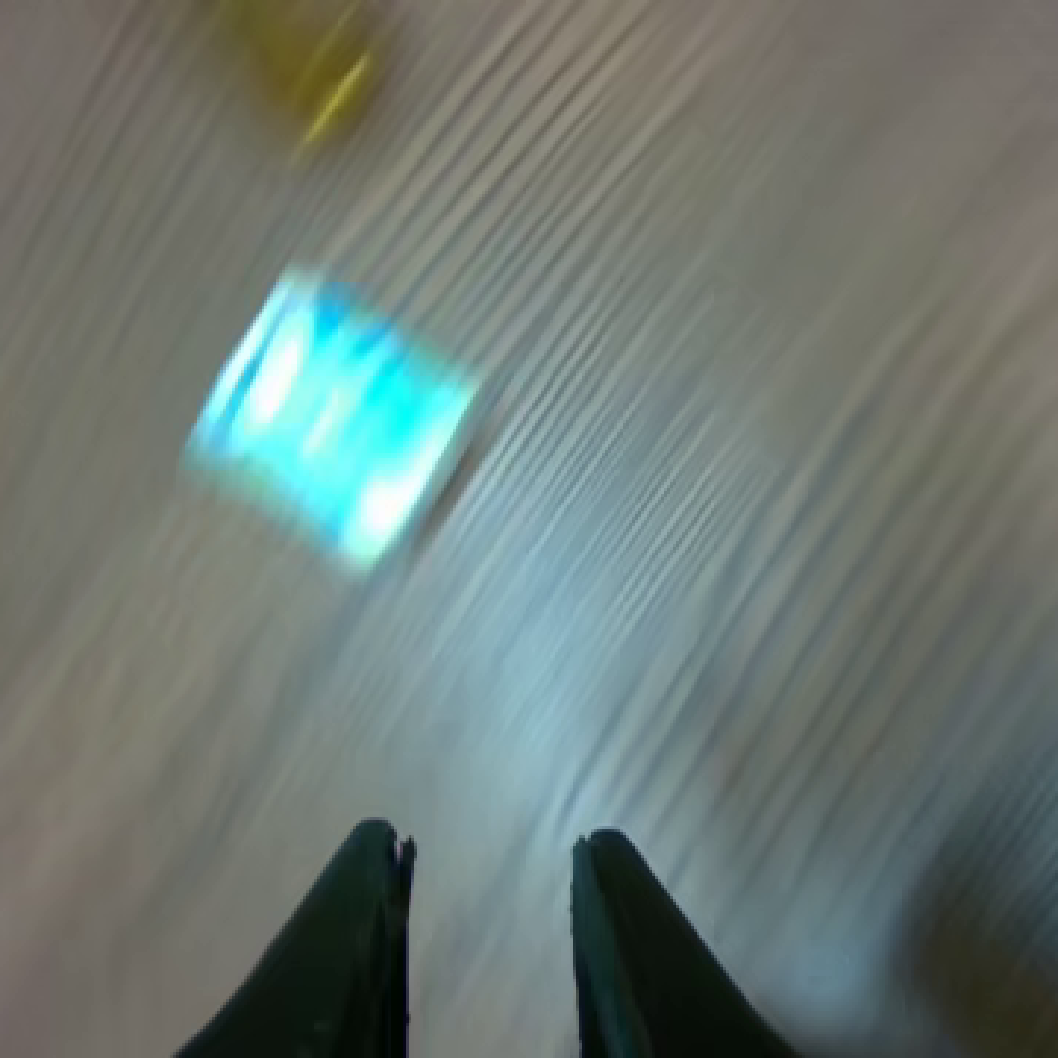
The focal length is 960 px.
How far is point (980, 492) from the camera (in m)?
0.28
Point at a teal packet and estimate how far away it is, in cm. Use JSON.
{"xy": [339, 409], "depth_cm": 31.3}
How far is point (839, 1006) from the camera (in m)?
0.27
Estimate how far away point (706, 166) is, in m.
0.30
